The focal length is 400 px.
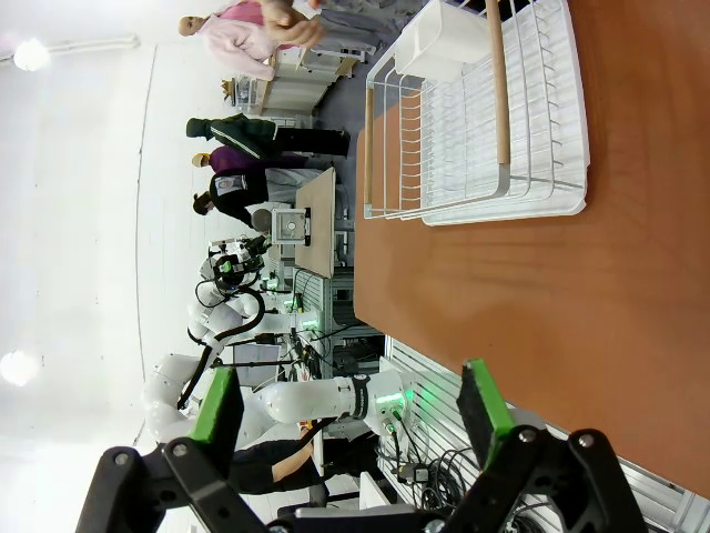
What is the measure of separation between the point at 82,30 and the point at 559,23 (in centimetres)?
460.2

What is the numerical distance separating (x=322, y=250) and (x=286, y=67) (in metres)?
2.02

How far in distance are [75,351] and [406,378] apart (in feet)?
12.18

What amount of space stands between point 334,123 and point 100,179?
2.49 m

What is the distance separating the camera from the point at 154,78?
343.1 cm

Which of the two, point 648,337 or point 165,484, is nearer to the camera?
point 165,484

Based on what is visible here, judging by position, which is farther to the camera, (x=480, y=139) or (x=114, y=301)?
(x=114, y=301)

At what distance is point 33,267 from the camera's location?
313.5cm

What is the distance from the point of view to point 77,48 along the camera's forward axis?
10.198ft

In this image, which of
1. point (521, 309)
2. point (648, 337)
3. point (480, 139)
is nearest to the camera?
point (648, 337)

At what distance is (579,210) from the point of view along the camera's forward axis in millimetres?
433

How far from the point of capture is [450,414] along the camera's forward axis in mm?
903

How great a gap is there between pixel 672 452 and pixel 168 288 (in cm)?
392.3

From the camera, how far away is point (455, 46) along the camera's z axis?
0.56 m

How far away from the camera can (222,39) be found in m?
2.31

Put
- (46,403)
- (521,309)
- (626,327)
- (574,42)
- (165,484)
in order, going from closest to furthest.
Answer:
(165,484)
(626,327)
(574,42)
(521,309)
(46,403)

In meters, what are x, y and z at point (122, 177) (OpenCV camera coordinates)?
(-2.281, -0.951, 3.395)

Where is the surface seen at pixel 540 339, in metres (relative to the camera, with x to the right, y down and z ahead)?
(0.263, 0.092, 0.525)

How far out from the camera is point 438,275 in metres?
0.83

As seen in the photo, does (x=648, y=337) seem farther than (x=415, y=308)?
No

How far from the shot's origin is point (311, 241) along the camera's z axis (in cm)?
258.6

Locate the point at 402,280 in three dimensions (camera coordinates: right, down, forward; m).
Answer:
(0.118, 0.015, 1.015)

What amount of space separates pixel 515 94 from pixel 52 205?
4.24 m
